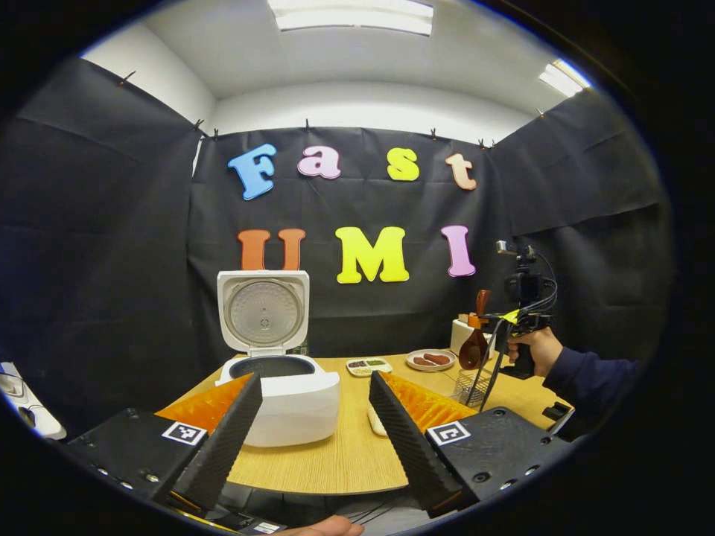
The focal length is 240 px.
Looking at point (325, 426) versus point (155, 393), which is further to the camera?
point (155, 393)

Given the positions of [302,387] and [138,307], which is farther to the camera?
[138,307]

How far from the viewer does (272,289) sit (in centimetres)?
52.6

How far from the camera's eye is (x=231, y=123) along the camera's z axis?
121.1 centimetres

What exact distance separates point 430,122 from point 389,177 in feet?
2.50

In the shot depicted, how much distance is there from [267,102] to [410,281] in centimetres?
175.7

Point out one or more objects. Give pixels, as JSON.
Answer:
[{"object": "wire chopstick holder", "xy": [474, 386]}, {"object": "table", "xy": [340, 462]}]

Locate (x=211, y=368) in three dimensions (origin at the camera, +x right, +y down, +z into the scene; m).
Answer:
(-0.681, 0.555, 0.880)

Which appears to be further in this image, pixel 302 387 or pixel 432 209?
pixel 432 209

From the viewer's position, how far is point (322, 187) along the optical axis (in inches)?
41.09

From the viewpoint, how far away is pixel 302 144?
1041 mm

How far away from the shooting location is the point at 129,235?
541 mm

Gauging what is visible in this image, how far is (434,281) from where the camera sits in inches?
42.55

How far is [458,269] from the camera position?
108.3 centimetres

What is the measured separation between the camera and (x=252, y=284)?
501mm

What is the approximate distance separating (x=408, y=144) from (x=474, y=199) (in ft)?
1.58

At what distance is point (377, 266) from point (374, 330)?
1.082ft

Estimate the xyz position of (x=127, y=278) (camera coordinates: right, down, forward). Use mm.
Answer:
(-789, 37, 533)
